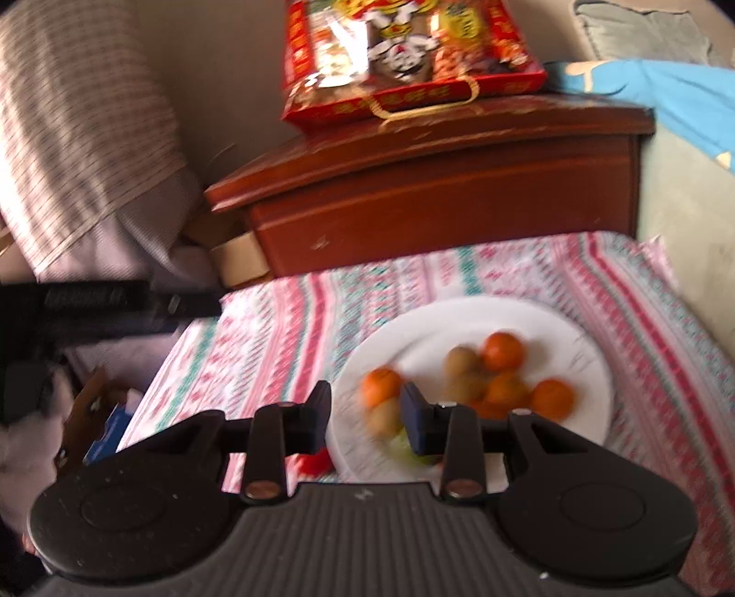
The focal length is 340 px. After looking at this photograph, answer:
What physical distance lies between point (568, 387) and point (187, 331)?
43.4cm

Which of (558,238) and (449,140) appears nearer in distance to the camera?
(449,140)

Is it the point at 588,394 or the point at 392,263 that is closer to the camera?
the point at 588,394

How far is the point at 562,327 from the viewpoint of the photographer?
24.3 centimetres

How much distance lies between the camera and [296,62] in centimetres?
43.0

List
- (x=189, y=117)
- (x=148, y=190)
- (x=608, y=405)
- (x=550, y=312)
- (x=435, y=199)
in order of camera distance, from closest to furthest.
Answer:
(x=608, y=405) < (x=550, y=312) < (x=435, y=199) < (x=148, y=190) < (x=189, y=117)

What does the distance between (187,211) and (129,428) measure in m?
0.375

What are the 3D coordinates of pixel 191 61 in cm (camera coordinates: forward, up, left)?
(54.6, 56.0, 38.8)

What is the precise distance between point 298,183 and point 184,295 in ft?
0.608

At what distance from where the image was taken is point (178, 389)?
0.338m

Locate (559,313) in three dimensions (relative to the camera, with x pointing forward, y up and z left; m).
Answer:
(0.274, -0.003, -0.178)

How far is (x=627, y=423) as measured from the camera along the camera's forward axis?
6.82 inches

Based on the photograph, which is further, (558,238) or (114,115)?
(114,115)

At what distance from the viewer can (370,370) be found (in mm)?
275

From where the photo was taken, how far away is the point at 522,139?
26.6 centimetres

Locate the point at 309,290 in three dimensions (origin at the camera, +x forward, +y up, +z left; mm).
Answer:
(382, 22, 61)

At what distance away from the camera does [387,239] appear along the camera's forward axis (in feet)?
1.151

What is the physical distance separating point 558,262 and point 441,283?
0.435ft

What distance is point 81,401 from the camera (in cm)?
40.3

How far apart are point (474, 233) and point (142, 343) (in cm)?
53.7

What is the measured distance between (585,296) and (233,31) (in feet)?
2.639

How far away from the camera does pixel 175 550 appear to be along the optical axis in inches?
1.45

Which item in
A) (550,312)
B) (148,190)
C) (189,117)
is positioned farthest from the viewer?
(189,117)
